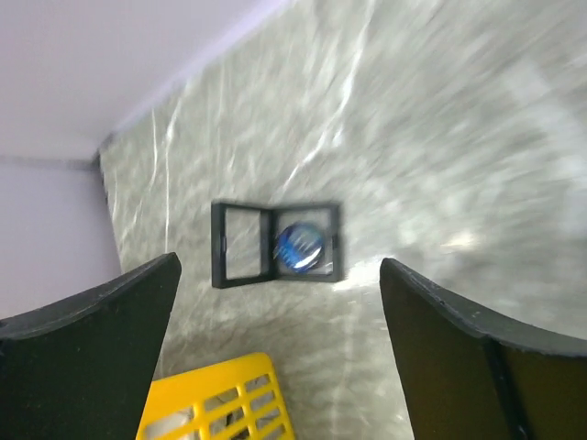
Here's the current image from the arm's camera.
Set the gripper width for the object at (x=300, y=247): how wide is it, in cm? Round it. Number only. 5
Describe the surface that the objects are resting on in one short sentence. They are on a grey, marble-patterned surface with pale veins.
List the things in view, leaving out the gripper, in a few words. Open black case, shiny blue item, yellow slotted basket
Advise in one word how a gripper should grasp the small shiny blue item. Gently
